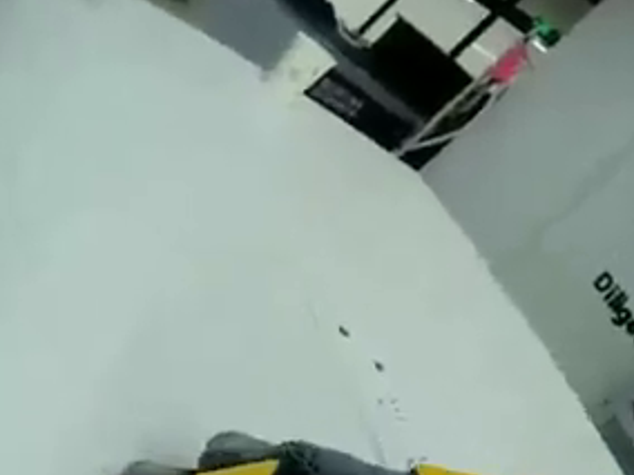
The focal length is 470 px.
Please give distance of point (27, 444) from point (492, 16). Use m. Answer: 4.066 meters
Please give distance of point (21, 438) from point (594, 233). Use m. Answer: 2.566 meters
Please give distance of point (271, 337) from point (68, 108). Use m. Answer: 0.185 meters
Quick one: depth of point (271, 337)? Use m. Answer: 0.247 meters
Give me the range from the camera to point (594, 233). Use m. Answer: 2.165 meters
